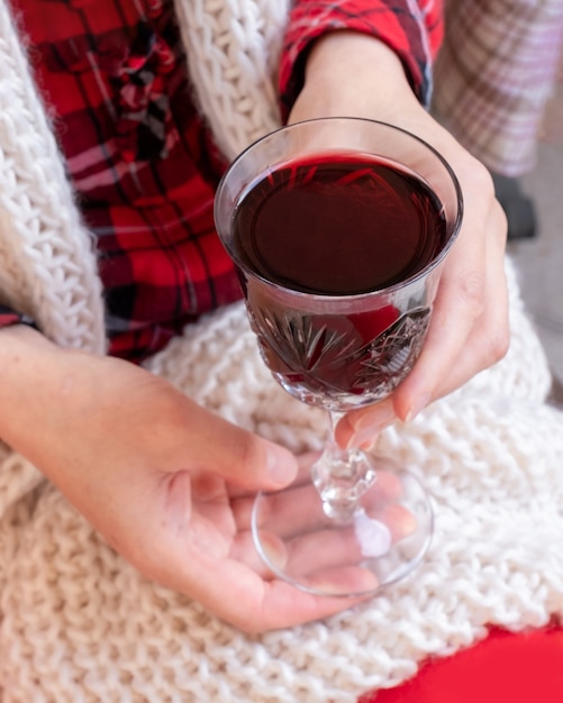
<question>What's the real length of the wine glass at pixel (339,327), longest dimension? In cm, please.</question>
<answer>16.0 centimetres.</answer>
<question>what depth is the wine glass at pixel (339,327) at
In cm, please.</question>
<answer>37.1 centimetres.</answer>
